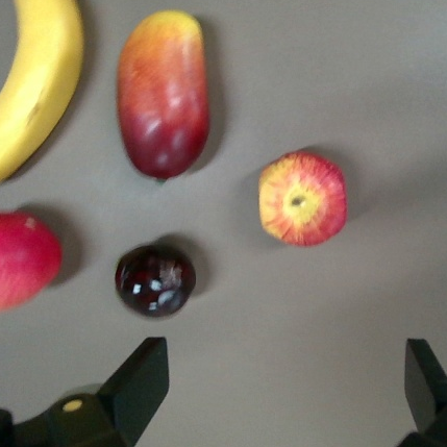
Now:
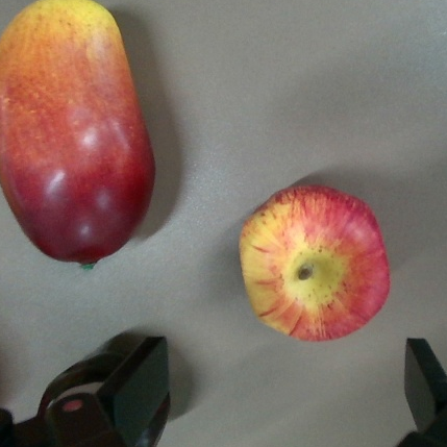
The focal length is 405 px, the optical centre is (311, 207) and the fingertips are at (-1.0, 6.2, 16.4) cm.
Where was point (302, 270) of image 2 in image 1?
[295, 200]
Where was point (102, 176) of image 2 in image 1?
[180, 127]
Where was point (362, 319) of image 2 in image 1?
[326, 235]
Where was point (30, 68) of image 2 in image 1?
[150, 56]
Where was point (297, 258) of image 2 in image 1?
[293, 193]
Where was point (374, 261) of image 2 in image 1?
[338, 201]
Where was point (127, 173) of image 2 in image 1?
[195, 127]
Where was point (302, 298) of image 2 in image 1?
[292, 217]
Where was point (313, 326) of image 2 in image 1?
[296, 235]
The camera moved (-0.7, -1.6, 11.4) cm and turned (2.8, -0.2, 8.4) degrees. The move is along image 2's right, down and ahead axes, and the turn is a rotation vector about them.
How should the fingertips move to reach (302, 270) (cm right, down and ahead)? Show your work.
In image 1: (295, 200)
Lens distortion: small
Without the rotation = (295, 200) rotated by (-2.8, 0.2, -8.4) degrees = (297, 222)
Shift in y = 222 - 270 = -48 px
Pixels from centre = 222 - 207 = 15 px
Depth = (focal length * move down - pixels from centre * move ahead) / shift = (405 * (-1.6) - 15 * 11.4) / (-48) = (-648 - 171) / (-48) = -819 / (-48) = 17.1 cm
Right of the camera = (x - centre x) * depth / focal length = (302 - 311) * 17.1 / 405 = -0.4 cm
Down from the camera = (y - centre y) * depth / focal length = (270 - 207) * 17.1 / 405 = 2.7 cm
From the fingertips = (right, down, depth) - fingertips = (-0.4, 2.7, 17.1) - (-1.0, 6.2, 16.4) = (0.6, -3.5, 0.7) cm
Would the fingertips close on that exact spot? no
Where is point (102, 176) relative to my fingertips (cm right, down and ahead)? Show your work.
In image 1: (180, 127)
Lens distortion: small
Without the rotation = (180, 127) rotated by (-2.8, 0.2, -8.4) degrees = (174, 167)
Shift in x = 174 - 102 = 72 px
Pixels from centre = 174 - 311 = -137 px
Depth = (focal length * move right - pixels from centre * move ahead) / shift = (405 * (-0.7) - (-137) * 11.4) / 72 = (-283.5 - (-1561.8)) / 72 = 1278.3 / 72 = 17.8 cm
Right of the camera = (x - centre x) * depth / focal length = (102 - 311) * 17.8 / 405 = -9.2 cm
Down from the camera = (y - centre y) * depth / focal length = (176 - 207) * 17.8 / 405 = -1.4 cm
From the fingertips = (right, down, depth) - fingertips = (-9.2, -1.4, 17.8) - (-1.0, 6.2, 16.4) = (-8.2, -7.6, 1.4) cm
Would the fingertips close on that exact spot? no
